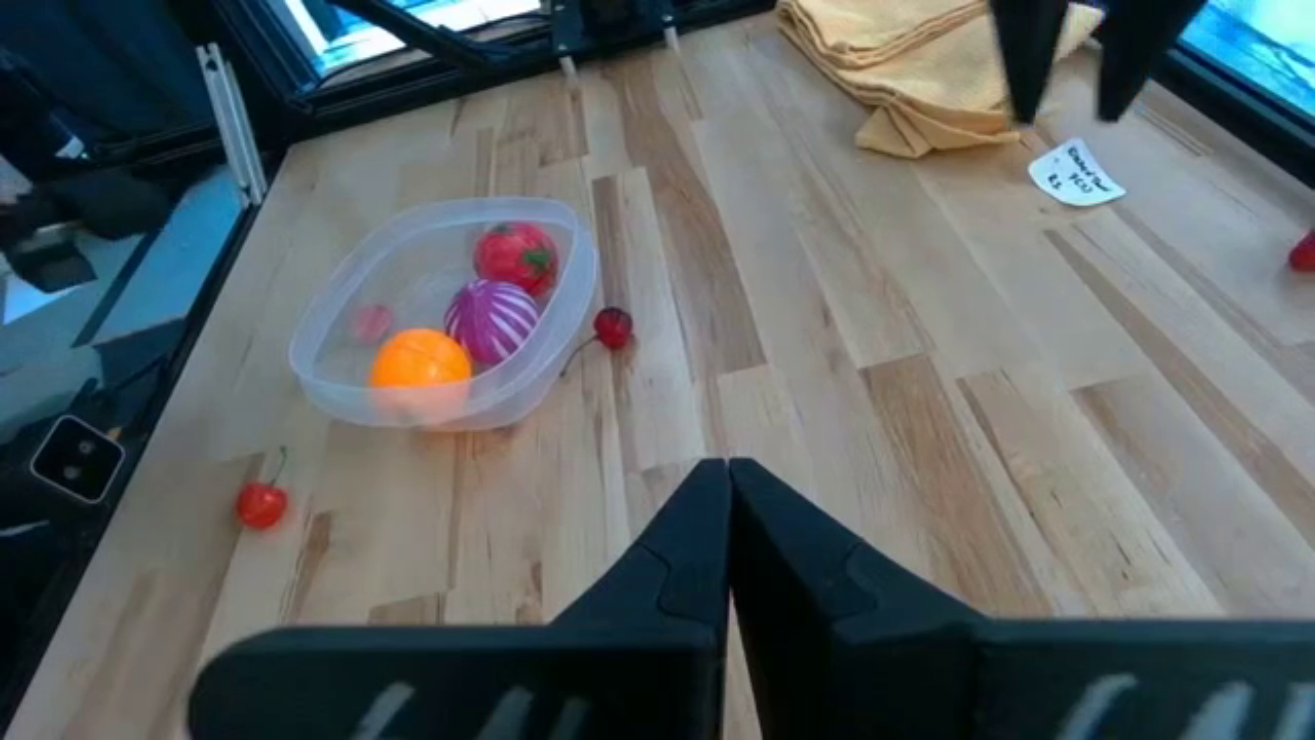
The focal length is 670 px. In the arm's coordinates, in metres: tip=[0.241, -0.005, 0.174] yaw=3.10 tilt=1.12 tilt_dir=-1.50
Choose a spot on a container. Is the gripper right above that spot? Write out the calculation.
Container: at (407, 268)
Where the gripper would land: below the picture
Error right in the picture ≈ -0.234 m
Error up in the picture ≈ 0.310 m
Picture right, in the arm's axes = (cos(yaw), sin(yaw)) = (cos(3.10), sin(3.10)) = (-0.999, 0.042)
Picture up, in the arm's axes = (-sin(yaw), cos(yaw)) = (-0.042, -0.999)
Move = error right × picture right + error up × picture up = -0.234 × (-0.999, 0.042) + 0.310 × (-0.042, -0.999) = (0.221, -0.320) m
Goal = tip + move = (0.241, -0.005) + (0.221, -0.320) = (0.462, -0.325) m
Distance to move = √(0.221² + (-0.320)²) = 0.389 m
Lined up (within 0.02 m)? 0.389 ≥ 0.02, so no
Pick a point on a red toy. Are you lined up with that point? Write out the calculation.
Red toy: at (261, 500)
Where the gripper would land: below the picture
Error right in the picture ≈ -0.275 m
Error up in the picture ≈ 0.133 m
Picture right, in the arm's axes = (cos(yaw), sin(yaw)) = (cos(3.10), sin(3.10)) = (-0.999, 0.042)
Picture up, in the arm's axes = (-sin(yaw), cos(yaw)) = (-0.042, -0.999)
Move = error right × picture right + error up × picture up = -0.275 × (-0.999, 0.042) + 0.133 × (-0.042, -0.999) = (0.269, -0.144) m
Goal = tip + move = (0.241, -0.005) + (0.269, -0.144) = (0.510, -0.149) m
Distance to move = √(0.269² + (-0.144)²) = 0.305 m
Lined up (within 0.02 m)? 0.305 ≥ 0.02, so no
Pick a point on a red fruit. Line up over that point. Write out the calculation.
Red fruit: at (514, 249)
Where the gripper would land: below the picture
Error right in the picture ≈ -0.142 m
Error up in the picture ≈ 0.279 m
Picture right, in the arm's axes = (cos(yaw), sin(yaw)) = (cos(3.10), sin(3.10)) = (-0.999, 0.042)
Picture up, in the arm's axes = (-sin(yaw), cos(yaw)) = (-0.042, -0.999)
Move = error right × picture right + error up × picture up = -0.142 × (-0.999, 0.042) + 0.279 × (-0.042, -0.999) = (0.130, -0.285) m
Goal = tip + move = (0.241, -0.005) + (0.130, -0.285) = (0.371, -0.290) m
Distance to move = √(0.130² + (-0.285)²) = 0.313 m
Lined up to begin with (within 0.02 m)? 0.313 ≥ 0.02, so no
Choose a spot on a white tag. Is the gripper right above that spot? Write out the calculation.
White tag: at (1065, 173)
Where the gripper would land: below the picture
Error right in the picture ≈ 0.207 m
Error up in the picture ≈ 0.324 m
Picture right, in the arm's axes = (cos(yaw), sin(yaw)) = (cos(3.10), sin(3.10)) = (-0.999, 0.042)
Picture up, in the arm's axes = (-sin(yaw), cos(yaw)) = (-0.042, -0.999)
Move = error right × picture right + error up × picture up = 0.207 × (-0.999, 0.042) + 0.324 × (-0.042, -0.999) = (-0.220, -0.315) m
Goal = tip + move = (0.241, -0.005) + (-0.220, -0.315) = (0.021, -0.320) m
Distance to move = √((-0.220)² + (-0.315)²) = 0.384 m
Lined up (within 0.02 m)? 0.384 ≥ 0.02, so no
